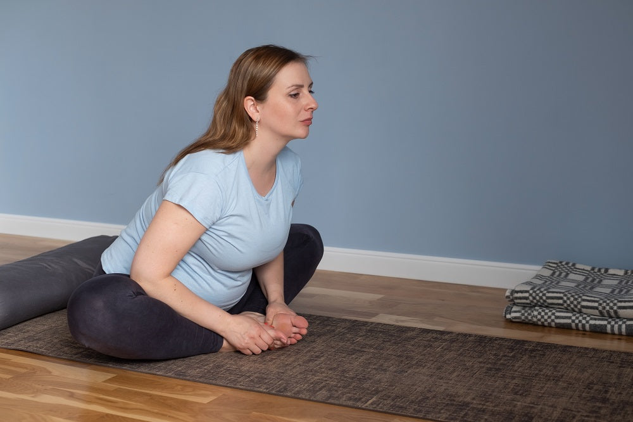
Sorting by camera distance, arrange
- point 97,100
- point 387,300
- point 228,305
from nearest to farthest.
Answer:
point 228,305, point 387,300, point 97,100

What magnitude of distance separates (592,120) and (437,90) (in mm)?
619

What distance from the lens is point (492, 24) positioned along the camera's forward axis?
288 cm

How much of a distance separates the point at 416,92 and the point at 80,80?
1.77 meters

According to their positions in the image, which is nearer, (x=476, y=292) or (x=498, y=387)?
(x=498, y=387)

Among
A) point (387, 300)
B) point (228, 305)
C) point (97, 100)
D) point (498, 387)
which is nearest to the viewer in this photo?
point (498, 387)

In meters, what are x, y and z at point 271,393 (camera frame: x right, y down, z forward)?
(-0.11, 0.43, 1.70)

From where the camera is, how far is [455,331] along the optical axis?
230 centimetres

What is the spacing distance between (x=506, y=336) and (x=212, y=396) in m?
1.01

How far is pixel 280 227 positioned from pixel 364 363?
44 centimetres

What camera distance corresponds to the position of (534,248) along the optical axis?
9.58 ft

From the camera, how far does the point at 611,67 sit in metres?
2.76

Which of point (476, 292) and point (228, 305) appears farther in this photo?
point (476, 292)

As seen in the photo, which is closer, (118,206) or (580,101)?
(580,101)

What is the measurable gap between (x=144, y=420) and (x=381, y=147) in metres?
1.84

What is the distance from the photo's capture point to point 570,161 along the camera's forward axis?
9.32ft

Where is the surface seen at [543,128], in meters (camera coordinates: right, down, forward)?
(0.90, -0.33, 2.86)

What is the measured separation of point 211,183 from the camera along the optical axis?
184 centimetres

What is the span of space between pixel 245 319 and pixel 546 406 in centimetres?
82

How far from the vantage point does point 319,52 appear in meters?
3.17

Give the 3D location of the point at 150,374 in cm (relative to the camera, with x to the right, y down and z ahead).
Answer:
(-42, 42, 184)

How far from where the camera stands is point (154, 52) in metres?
3.53

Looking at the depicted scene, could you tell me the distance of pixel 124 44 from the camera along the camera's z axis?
141 inches
